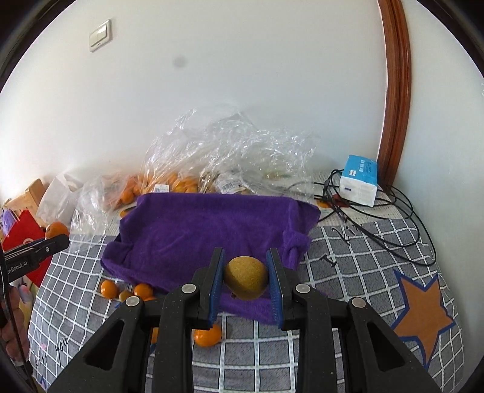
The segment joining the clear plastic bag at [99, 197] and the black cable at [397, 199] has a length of 78.8 centimeters.
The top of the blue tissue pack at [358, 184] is 5.3 centimeters above the table.
